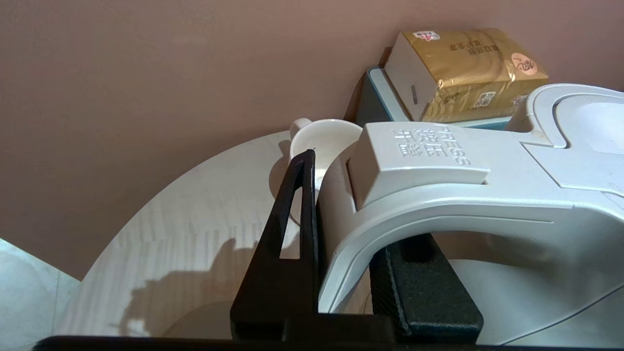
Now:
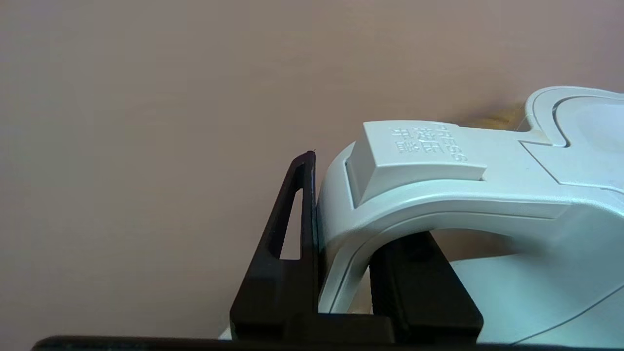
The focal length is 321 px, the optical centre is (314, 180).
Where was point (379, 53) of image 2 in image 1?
out of view
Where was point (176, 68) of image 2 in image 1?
out of view
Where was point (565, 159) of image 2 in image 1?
moved
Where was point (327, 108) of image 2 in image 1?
out of view
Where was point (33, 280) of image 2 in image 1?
out of view
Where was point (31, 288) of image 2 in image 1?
out of view
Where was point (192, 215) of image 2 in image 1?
[183, 34]
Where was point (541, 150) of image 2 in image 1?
moved
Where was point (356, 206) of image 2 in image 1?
moved
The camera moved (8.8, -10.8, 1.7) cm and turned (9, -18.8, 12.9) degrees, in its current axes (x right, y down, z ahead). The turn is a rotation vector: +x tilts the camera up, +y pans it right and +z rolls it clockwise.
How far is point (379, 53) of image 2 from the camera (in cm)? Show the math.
Same point in image 1: out of view, so can't triangulate
Depth ≈ 26.4 cm
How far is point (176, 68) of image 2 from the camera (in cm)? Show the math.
Same point in image 1: out of view, so can't triangulate
Depth ≈ 23.3 cm
